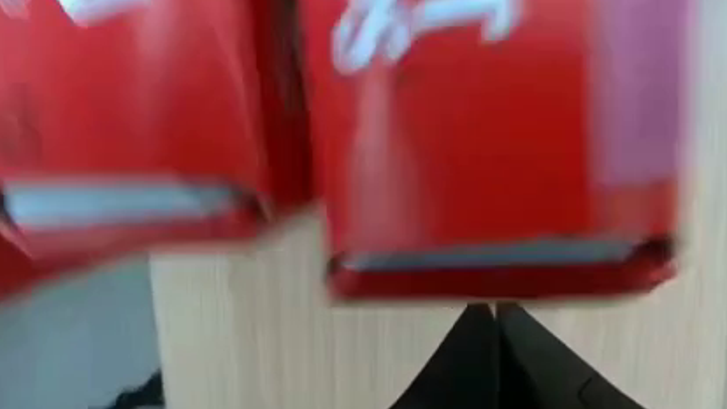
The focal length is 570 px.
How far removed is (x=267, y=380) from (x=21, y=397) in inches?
59.20

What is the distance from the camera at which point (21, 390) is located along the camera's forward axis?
59.63 inches

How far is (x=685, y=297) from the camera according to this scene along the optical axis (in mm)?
284

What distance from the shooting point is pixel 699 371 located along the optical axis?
285 mm

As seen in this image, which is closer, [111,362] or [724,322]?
[724,322]

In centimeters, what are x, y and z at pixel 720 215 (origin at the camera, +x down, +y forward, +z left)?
(0.5, 27.5, -18.5)

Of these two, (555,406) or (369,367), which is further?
(369,367)

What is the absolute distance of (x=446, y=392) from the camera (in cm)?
6.8

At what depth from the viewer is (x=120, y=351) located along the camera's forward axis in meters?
1.406

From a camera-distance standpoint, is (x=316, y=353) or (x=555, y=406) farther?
(x=316, y=353)

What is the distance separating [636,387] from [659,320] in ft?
0.132

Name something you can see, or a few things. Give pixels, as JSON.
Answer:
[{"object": "red box", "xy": [476, 90]}]

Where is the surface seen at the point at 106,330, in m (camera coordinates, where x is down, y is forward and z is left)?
(0.301, 1.409, 0.603)

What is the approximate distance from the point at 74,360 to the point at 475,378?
1592mm

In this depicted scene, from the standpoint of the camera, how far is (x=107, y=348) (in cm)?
141.6

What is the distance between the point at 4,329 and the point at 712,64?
1672mm

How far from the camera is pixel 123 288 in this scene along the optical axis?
1.378m

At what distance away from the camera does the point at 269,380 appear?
1.025ft
